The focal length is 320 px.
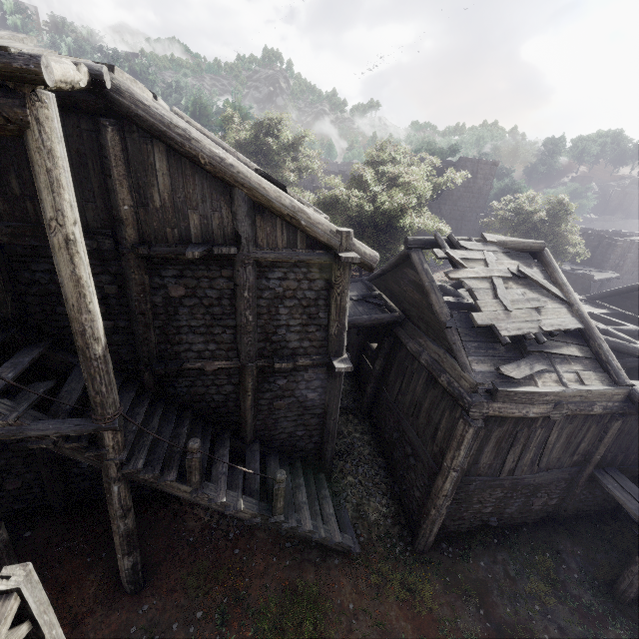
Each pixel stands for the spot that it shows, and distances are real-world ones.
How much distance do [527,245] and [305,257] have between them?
28.0ft

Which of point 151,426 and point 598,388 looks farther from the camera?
point 598,388

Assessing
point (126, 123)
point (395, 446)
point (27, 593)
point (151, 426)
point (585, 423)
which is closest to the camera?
point (27, 593)

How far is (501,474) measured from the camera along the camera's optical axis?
9.08 metres

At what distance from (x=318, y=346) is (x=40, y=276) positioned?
642cm

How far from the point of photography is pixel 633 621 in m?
8.55

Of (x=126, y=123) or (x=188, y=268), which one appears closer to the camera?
(x=126, y=123)

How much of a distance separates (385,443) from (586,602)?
6.62 m

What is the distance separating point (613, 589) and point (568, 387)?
6080 mm

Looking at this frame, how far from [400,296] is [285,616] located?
9.88m

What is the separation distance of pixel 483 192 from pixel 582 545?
28567 millimetres

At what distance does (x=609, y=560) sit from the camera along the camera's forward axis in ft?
32.5

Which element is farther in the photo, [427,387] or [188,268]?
[427,387]

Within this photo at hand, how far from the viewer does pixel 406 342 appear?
36.5 ft

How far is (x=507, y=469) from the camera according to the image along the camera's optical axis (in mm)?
9055

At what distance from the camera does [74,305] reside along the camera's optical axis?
5012mm

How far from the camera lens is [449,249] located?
10086 mm

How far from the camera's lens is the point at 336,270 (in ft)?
26.1

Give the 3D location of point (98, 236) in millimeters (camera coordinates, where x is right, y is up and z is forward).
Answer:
(-4586, 1729, 6625)

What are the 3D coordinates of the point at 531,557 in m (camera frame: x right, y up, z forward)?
(6.44, -7.23, 9.70)

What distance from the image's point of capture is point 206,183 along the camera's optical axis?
6.76 m

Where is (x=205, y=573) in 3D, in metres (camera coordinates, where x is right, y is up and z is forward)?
(-2.98, -6.63, 8.34)

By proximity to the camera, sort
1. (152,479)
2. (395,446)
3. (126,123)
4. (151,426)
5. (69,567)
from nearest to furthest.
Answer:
(126,123) < (152,479) < (151,426) < (69,567) < (395,446)
